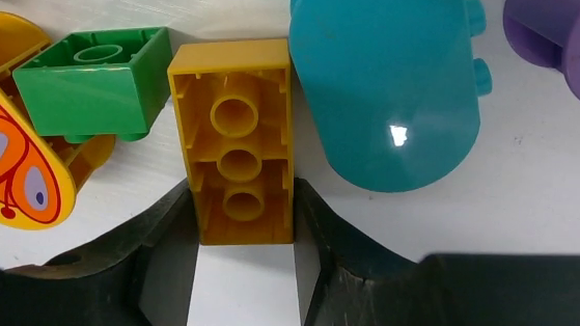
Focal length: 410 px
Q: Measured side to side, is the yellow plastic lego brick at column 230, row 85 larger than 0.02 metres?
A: yes
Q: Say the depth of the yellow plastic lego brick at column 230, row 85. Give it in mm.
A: about 107 millimetres
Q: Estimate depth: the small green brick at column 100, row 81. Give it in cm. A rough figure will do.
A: about 10 centimetres
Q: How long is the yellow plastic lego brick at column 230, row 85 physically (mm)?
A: about 65 millimetres
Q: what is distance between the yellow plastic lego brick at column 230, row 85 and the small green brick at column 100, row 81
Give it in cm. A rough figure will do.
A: about 3 centimetres
